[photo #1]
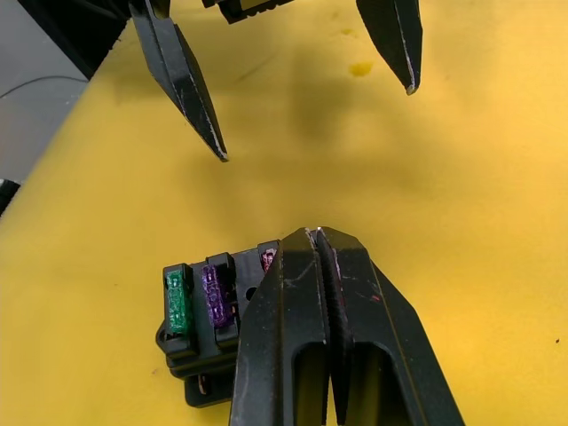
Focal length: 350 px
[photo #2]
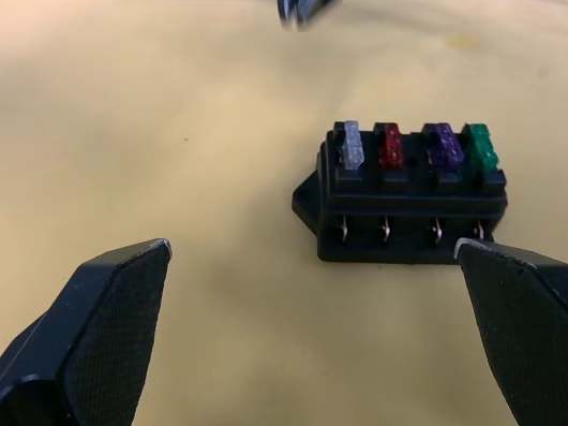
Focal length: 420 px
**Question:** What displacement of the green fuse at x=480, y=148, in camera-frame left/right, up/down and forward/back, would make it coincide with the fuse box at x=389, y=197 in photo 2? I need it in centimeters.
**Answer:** Left 3.1 centimetres, down 1.6 centimetres and back 0.2 centimetres.

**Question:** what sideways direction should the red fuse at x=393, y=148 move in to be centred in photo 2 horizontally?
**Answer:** Left.

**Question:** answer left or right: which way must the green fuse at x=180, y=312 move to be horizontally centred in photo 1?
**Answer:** Right.

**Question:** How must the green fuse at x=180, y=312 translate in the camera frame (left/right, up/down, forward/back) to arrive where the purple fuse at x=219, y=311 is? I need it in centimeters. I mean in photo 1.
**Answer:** Right 1.4 centimetres, up 0.2 centimetres and back 0.4 centimetres.

